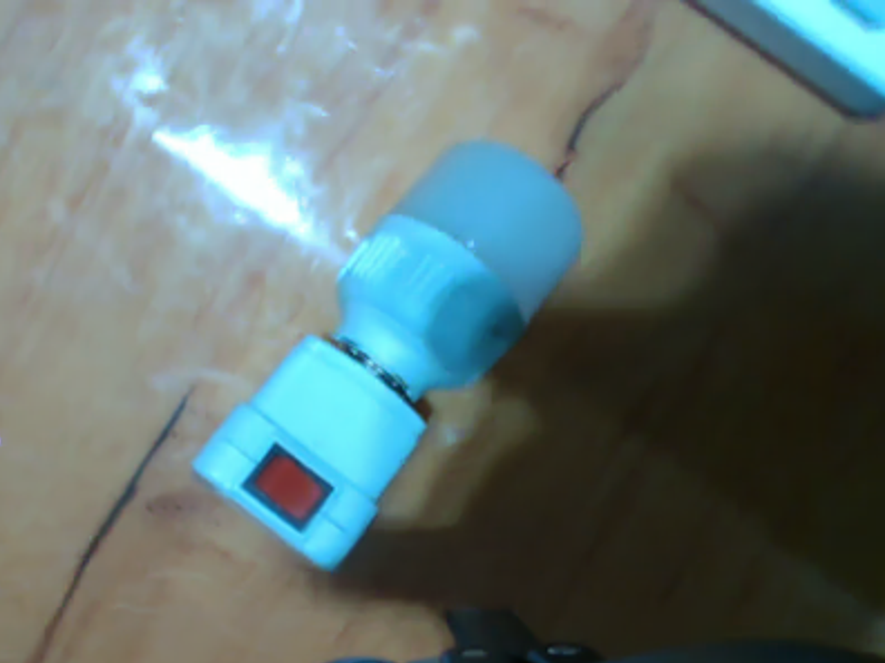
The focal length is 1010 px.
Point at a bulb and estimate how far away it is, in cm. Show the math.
Position in the image: (452, 275)
Edge pixels: (257, 519), (538, 166)
Apparent size = sqrt((538 - 257)^2 + (519 - 166)^2) = 451 px
Real size: about 11.4 cm
Depth = focal length * real size / apparent size = 1010 * 11.4 / 451 = 25.5 cm
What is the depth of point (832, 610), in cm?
31.7
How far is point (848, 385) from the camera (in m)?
0.305
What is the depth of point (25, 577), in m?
0.325
